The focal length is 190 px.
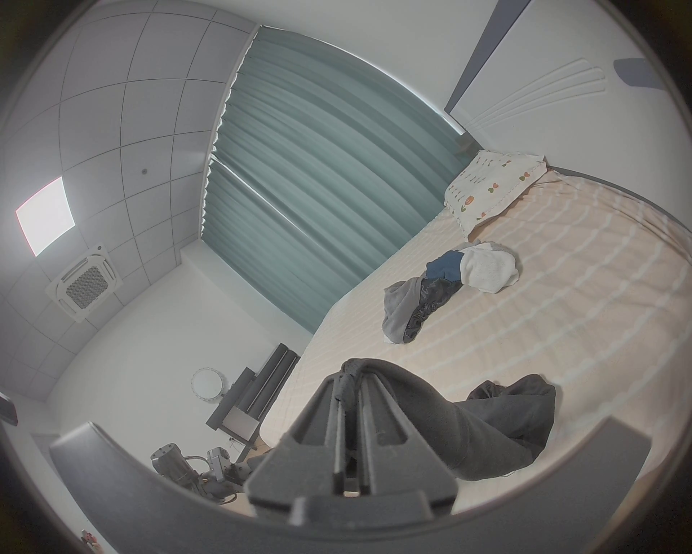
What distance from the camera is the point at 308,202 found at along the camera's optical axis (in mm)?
1849

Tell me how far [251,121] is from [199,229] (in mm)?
2181

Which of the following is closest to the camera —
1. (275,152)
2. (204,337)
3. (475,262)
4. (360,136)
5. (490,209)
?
(475,262)

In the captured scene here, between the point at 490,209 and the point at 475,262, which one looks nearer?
the point at 475,262

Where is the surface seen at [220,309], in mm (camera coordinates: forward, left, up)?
(2824, 2146, -554)

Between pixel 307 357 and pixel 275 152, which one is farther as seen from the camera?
pixel 275 152

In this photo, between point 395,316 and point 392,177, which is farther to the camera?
point 392,177

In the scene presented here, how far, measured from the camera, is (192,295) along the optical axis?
266.1cm

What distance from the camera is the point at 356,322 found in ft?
3.687

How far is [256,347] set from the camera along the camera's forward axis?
9.330ft

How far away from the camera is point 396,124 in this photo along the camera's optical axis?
1198 millimetres

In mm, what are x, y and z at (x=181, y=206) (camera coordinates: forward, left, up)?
(2032, 2334, 1015)

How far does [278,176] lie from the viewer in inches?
70.22

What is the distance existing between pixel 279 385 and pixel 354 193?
277.2 centimetres

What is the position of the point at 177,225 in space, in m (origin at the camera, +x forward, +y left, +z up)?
(2.188, 2.546, 0.786)

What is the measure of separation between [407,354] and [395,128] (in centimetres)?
159.3

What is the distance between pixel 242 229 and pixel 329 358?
2249 millimetres

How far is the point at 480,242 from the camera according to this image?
0.484 m

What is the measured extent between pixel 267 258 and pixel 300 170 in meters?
1.350

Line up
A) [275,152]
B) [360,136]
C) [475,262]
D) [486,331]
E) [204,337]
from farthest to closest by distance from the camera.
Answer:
[204,337], [275,152], [360,136], [475,262], [486,331]

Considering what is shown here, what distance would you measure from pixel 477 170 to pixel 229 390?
134.81 inches

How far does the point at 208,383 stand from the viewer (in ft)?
7.054

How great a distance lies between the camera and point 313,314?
2893 mm
